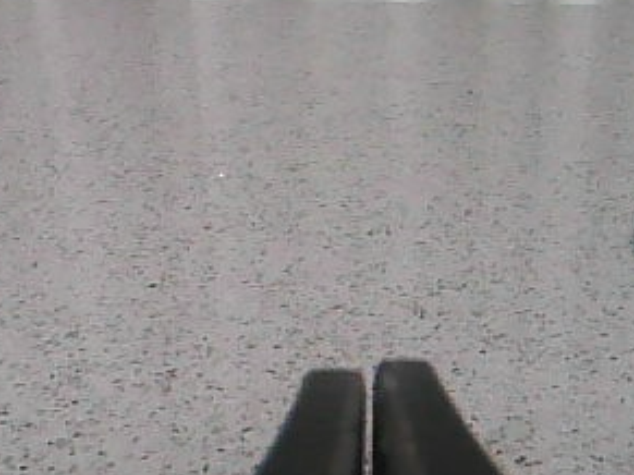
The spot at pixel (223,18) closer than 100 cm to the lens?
Yes.
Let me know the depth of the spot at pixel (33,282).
39.3 cm.
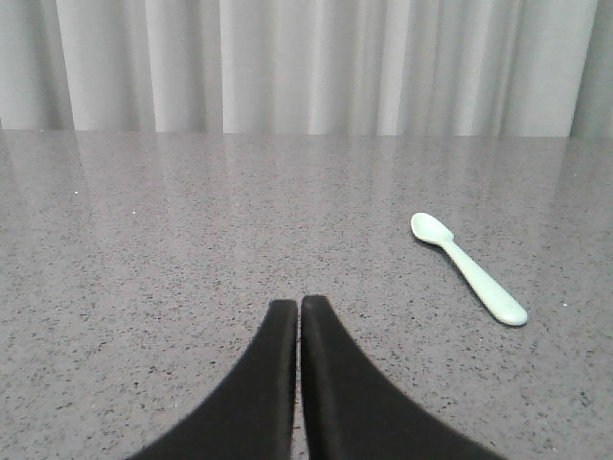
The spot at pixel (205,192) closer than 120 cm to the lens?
Yes.
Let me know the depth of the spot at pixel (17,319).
31.4 cm.
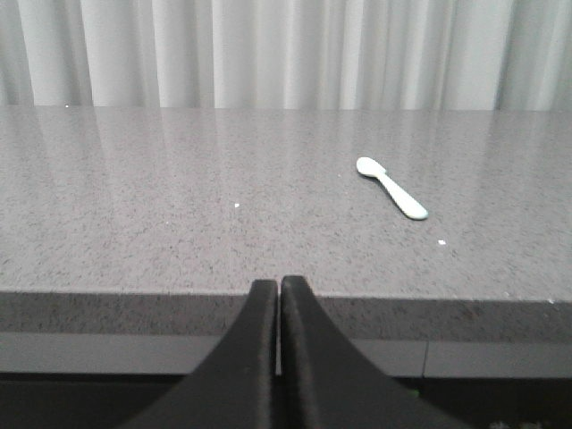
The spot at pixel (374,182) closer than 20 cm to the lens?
No.
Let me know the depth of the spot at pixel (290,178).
53.6 cm.
